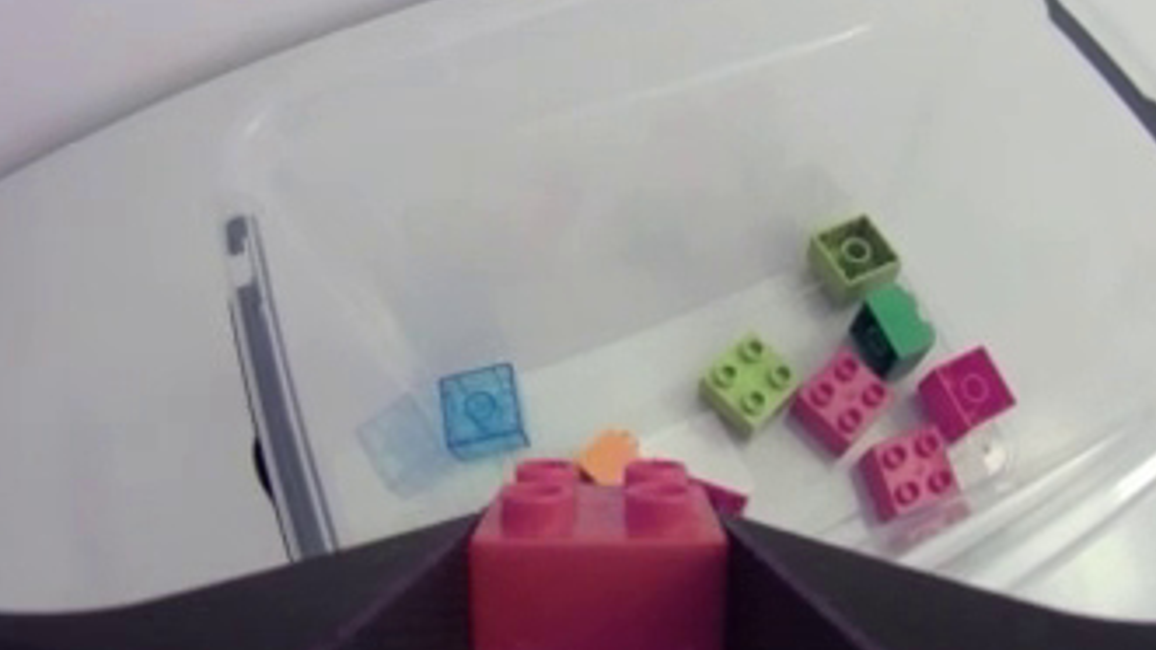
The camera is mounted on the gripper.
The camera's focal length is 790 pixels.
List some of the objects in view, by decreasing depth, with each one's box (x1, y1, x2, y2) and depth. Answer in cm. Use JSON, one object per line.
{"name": "lime green toy brick", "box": [810, 217, 901, 304], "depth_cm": 34.2}
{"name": "lime green toy brick", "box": [698, 335, 800, 437], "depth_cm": 32.3}
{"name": "lime green toy brick", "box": [849, 287, 936, 377], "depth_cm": 31.7}
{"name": "pink toy brick", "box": [793, 346, 891, 458], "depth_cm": 31.5}
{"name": "pink toy brick", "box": [915, 346, 1016, 440], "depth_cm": 31.5}
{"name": "translucent blue toy brick", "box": [440, 363, 527, 461], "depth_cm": 31.5}
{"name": "pink toy brick", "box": [856, 426, 960, 521], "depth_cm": 30.3}
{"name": "orange toy brick", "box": [576, 430, 639, 486], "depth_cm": 29.6}

